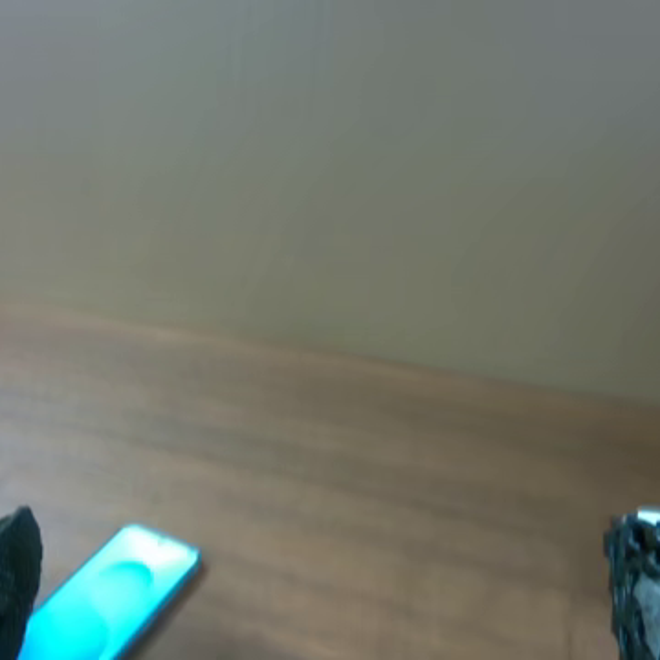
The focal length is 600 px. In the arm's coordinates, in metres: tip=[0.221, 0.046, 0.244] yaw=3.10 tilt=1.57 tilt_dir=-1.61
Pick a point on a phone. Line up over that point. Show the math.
Phone: at (99, 613)
Where the gripper would land: below the picture
Error right in the picture ~ -0.131 m
Error up in the picture ~ 0.188 m
Picture right, in the arm's axes = (cos(yaw), sin(yaw)) = (cos(3.10), sin(3.10)) = (-0.999, 0.042)
Picture up, in the arm's axes = (-sin(yaw), cos(yaw)) = (-0.042, -0.999)
Move = error right * picture right + error up * picture up = -0.131 * (-0.999, 0.042) + 0.188 * (-0.042, -0.999) = (0.123, -0.193) m
Target = tip + move = (0.221, 0.046) + (0.123, -0.193) = (0.344, -0.147) m
Length of the move = sqrt(0.123**2 + (-0.193)**2) = 0.229 m
Lined up already (within 0.02 m)? 0.229 >= 0.02, so no
